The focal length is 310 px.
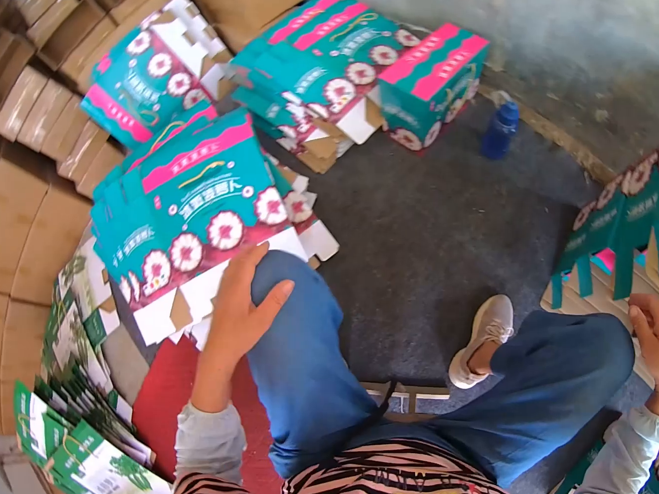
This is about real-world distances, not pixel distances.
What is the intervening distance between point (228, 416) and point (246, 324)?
0.119m

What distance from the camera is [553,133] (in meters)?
0.737

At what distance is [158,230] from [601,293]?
101.3 centimetres

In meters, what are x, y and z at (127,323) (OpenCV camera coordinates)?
(-0.735, 0.254, 0.894)

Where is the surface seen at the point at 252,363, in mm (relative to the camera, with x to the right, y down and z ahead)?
(-105, 149, 371)

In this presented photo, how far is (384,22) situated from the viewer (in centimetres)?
82.9

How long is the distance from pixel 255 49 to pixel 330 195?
0.547 meters

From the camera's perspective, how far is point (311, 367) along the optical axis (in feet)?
1.169

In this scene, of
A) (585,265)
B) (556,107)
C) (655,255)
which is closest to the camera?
(655,255)

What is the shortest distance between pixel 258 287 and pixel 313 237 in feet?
1.382

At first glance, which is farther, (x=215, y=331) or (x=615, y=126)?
(x=615, y=126)

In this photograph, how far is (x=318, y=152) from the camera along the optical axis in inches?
33.21

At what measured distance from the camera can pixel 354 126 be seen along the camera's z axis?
807 mm

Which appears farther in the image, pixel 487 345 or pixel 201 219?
pixel 201 219

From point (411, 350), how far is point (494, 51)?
2.918ft

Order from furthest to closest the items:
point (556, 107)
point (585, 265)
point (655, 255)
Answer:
1. point (556, 107)
2. point (585, 265)
3. point (655, 255)

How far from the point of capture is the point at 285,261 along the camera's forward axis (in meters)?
0.384

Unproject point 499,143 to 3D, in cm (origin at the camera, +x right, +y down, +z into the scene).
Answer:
(45.8, -29.6, 71.6)

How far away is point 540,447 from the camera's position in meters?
0.278

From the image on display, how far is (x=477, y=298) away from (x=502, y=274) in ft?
0.314

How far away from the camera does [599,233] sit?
47.5 centimetres

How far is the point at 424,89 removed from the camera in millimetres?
600

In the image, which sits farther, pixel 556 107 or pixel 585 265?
pixel 556 107
